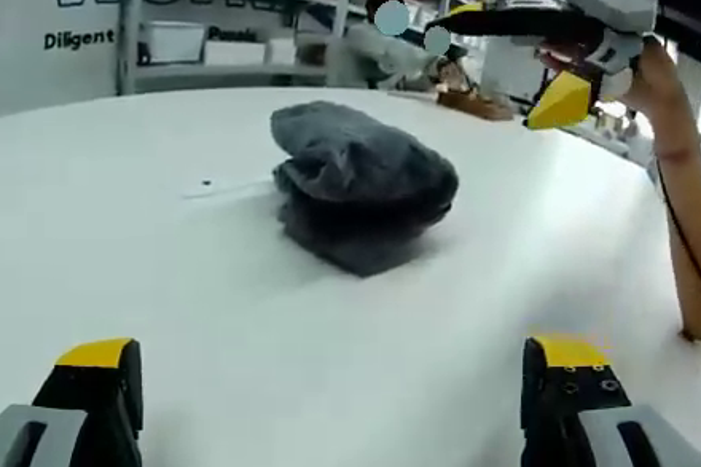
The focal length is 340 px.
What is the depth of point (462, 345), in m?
0.191
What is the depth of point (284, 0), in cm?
256.7
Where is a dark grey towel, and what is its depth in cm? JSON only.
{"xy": [364, 187], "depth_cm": 23.9}
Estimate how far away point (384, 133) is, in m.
0.257
